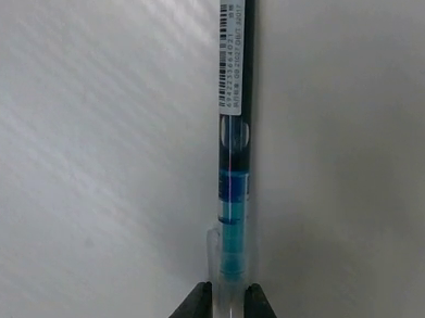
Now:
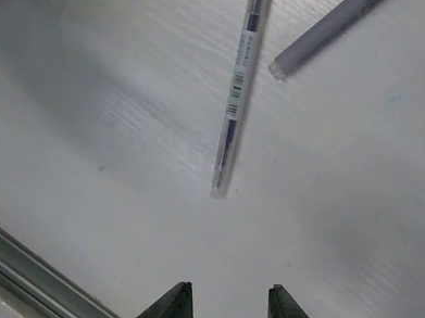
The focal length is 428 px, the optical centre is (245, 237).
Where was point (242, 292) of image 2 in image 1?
out of view
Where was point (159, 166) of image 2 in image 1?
out of view
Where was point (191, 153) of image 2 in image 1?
out of view
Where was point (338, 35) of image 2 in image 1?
out of view
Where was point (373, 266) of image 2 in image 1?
out of view
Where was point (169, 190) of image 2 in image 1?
out of view
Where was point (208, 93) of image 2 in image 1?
out of view
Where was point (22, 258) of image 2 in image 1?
out of view
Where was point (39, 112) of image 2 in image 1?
out of view
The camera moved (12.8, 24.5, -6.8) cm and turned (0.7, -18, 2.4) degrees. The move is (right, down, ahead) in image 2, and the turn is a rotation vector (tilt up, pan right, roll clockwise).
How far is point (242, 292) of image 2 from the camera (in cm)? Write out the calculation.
Same point in image 1: out of view, so can't triangulate
Depth: about 30.5 cm
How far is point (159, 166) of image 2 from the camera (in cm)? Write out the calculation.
Same point in image 1: out of view, so can't triangulate
Depth: about 28.3 cm
